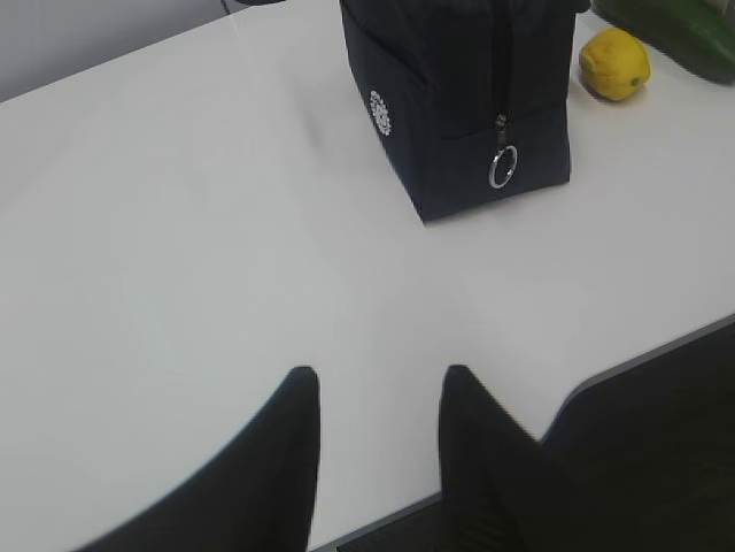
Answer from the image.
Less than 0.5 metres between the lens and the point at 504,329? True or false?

true

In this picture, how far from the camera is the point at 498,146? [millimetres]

297 millimetres

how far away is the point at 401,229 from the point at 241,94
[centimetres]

22.5 centimetres

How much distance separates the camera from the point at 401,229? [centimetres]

36.5 centimetres

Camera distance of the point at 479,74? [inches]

10.2 inches

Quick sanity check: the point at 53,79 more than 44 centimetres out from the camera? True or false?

true

